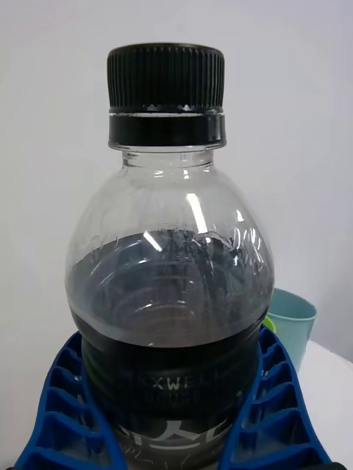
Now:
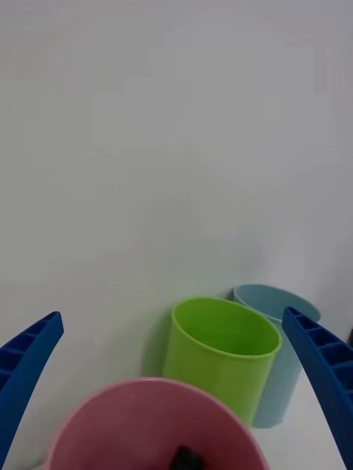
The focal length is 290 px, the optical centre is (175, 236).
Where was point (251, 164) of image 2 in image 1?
[248, 180]
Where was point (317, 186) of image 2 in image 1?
[314, 196]
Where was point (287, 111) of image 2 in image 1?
[279, 133]
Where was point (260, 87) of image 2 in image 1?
[252, 115]
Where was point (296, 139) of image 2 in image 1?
[289, 156]
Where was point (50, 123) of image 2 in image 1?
[81, 158]
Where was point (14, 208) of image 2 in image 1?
[55, 224]
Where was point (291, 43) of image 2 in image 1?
[279, 76]
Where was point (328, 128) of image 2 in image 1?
[321, 144]
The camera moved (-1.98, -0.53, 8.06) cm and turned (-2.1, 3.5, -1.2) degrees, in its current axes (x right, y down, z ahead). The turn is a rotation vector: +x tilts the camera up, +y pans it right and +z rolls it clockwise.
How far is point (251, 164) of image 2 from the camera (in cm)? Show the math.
In image 1: (248, 180)
Lens distortion: small
Without the rotation = (248, 180) rotated by (2.1, -3.5, 1.2) degrees = (231, 171)
Parallax in x = 231 - 251 = -20 px
Pixels from centre = 231 - 175 = 56 px
Depth = (focal length * move right - pixels from centre * move ahead) / parallax = (290 * (-1.98) - 56 * 8.06) / (-20) = (-574.2 - 451.36) / (-20) = -1025.56 / (-20) = 51.3 cm
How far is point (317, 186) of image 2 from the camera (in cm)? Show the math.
In image 1: (314, 196)
Lens distortion: small
Without the rotation = (314, 196) rotated by (2.1, -3.5, 1.2) degrees = (294, 189)
Parallax in x = 294 - 317 = -23 px
Pixels from centre = 294 - 175 = 119 px
Depth = (focal length * move right - pixels from centre * move ahead) / parallax = (290 * (-1.98) - 119 * 8.06) / (-23) = (-574.2 - 959.14) / (-23) = -1533.34 / (-23) = 66.7 cm
